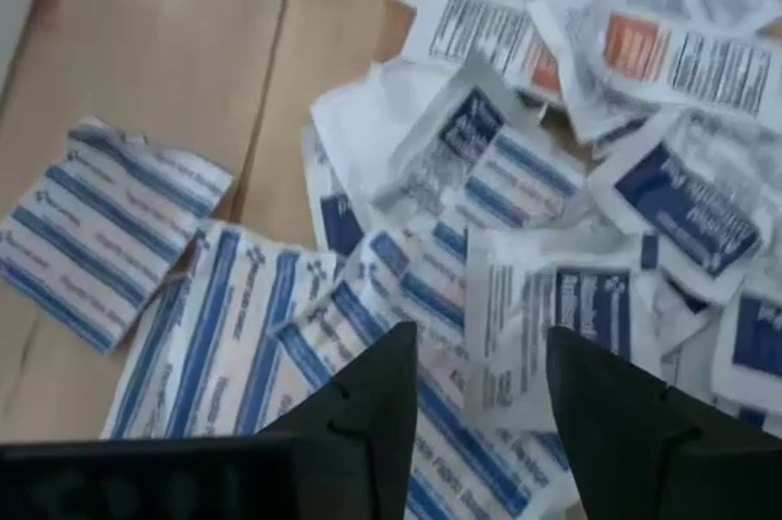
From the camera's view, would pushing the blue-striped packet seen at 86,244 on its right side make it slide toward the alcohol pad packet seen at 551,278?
No.
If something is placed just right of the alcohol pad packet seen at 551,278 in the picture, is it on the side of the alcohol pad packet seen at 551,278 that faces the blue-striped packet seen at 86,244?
No.
